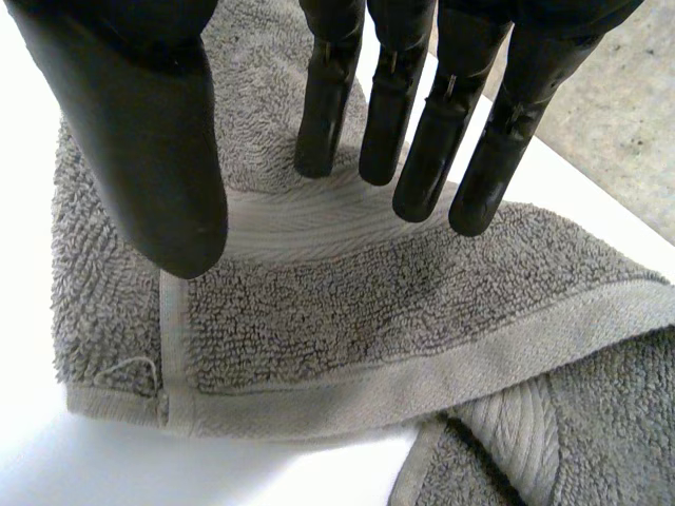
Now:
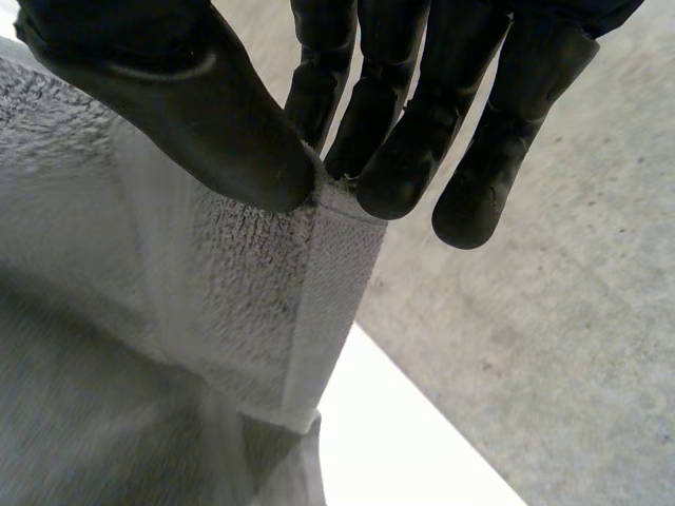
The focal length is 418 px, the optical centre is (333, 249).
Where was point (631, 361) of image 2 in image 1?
out of view
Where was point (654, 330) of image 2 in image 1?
out of view
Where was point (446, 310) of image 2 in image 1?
out of view
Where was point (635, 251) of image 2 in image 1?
out of view
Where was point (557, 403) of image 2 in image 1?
out of view
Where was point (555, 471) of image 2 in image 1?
out of view
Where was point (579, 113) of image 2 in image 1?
out of view
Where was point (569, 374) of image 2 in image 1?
out of view
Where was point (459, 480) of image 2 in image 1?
out of view
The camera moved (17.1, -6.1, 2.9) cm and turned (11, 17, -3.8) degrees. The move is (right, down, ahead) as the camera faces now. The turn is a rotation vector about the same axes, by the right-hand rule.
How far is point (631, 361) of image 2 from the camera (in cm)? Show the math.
Same point in image 1: out of view, so can't triangulate
Estimated depth ~ 54.4 cm
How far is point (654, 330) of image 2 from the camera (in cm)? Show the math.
Same point in image 1: out of view, so can't triangulate
Estimated depth ~ 53.1 cm
